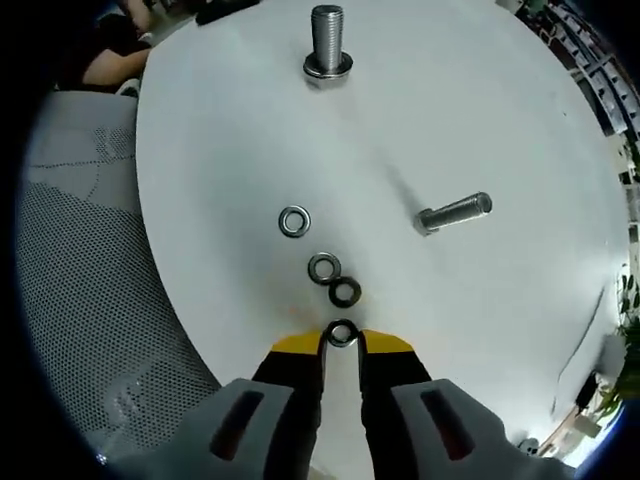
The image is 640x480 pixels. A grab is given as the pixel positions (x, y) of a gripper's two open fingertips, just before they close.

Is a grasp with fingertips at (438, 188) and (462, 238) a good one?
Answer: Yes

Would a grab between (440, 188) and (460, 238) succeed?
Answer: Yes

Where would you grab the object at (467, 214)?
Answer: [[412, 177], [479, 246]]

